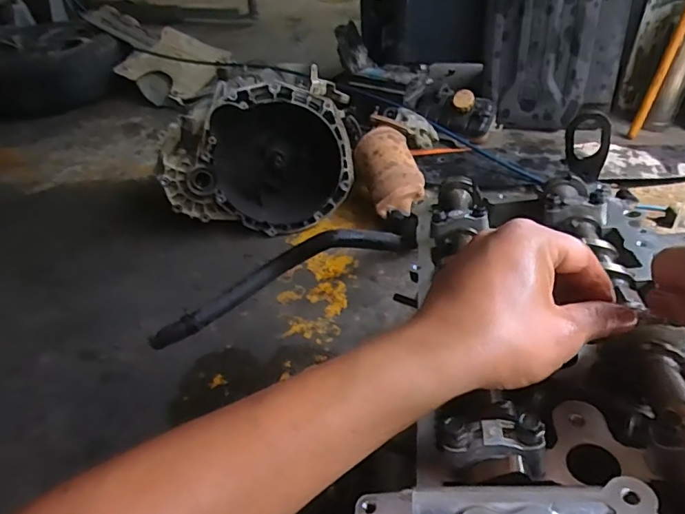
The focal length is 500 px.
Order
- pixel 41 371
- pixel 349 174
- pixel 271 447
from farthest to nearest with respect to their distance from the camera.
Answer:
pixel 349 174 > pixel 41 371 > pixel 271 447

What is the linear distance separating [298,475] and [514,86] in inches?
58.58

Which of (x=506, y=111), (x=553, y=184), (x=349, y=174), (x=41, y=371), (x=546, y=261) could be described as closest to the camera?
(x=546, y=261)

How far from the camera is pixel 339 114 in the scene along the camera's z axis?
3.750ft

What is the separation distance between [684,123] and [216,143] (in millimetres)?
1407

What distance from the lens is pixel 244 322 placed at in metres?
1.04

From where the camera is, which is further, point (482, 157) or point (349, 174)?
point (482, 157)

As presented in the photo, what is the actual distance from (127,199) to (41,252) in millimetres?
253

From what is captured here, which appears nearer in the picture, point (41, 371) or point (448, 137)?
point (41, 371)

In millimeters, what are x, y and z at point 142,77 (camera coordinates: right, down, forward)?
(-711, -637, 1771)

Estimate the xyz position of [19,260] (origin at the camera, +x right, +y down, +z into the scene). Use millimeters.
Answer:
(-775, 9, 1197)

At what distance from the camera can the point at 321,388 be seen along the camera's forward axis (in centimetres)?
23.6

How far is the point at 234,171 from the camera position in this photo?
113.1 centimetres

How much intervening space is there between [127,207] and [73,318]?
1.493 ft

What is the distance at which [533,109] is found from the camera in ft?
4.91

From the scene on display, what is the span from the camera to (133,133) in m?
1.68

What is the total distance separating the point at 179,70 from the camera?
184.4 centimetres

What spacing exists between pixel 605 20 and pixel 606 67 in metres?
0.13

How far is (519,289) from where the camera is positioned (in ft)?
0.81

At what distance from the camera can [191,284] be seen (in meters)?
1.20

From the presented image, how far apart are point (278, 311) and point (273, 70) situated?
3.277ft

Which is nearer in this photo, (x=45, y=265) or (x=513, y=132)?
(x=45, y=265)

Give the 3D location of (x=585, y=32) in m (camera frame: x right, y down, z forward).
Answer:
(0.679, -0.627, 1.394)
